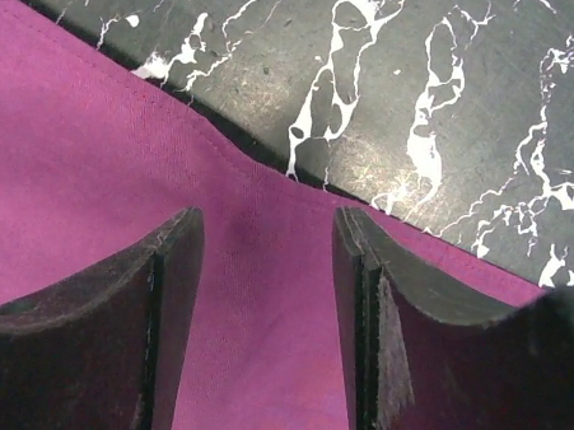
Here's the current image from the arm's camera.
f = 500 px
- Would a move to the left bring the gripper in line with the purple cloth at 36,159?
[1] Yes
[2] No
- [1]
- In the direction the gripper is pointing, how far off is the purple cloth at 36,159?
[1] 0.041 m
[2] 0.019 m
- [1]
